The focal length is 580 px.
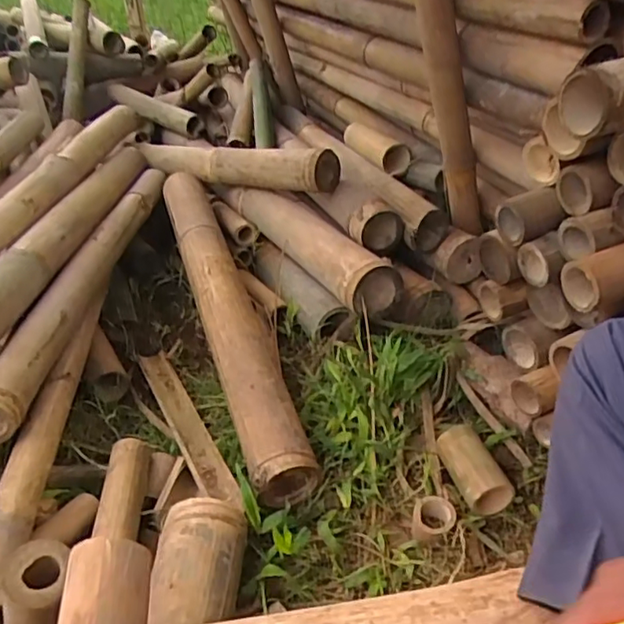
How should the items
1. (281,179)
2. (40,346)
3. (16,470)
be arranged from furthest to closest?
(281,179)
(40,346)
(16,470)

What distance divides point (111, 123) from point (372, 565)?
3.853 feet

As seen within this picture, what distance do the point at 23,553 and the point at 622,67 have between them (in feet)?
2.183

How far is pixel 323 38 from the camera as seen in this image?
142.7cm

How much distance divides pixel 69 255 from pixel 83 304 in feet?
0.336

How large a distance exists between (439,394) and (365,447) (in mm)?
140

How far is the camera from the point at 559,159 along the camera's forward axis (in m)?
0.649

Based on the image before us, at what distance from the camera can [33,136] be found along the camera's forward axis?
1247mm

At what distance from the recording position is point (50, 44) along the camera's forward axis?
6.623 feet

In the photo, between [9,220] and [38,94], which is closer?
[9,220]

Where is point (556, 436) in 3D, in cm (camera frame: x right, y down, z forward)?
(21.3, 10.9, 50.5)

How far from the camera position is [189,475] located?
721mm

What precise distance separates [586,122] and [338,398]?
0.477m

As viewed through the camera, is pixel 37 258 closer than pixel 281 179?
Yes

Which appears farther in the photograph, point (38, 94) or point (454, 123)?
point (38, 94)

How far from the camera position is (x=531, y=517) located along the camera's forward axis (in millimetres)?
666

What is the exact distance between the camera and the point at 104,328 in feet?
3.391

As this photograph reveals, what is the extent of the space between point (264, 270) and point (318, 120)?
0.859 meters

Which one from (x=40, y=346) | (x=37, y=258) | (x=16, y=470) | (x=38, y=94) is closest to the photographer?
(x=16, y=470)

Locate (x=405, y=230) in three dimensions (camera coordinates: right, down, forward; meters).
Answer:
(0.162, -0.142, 1.008)

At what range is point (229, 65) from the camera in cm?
192.6

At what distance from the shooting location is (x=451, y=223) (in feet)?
3.416

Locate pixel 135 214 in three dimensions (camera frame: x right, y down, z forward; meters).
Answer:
(-0.337, -0.186, 1.108)
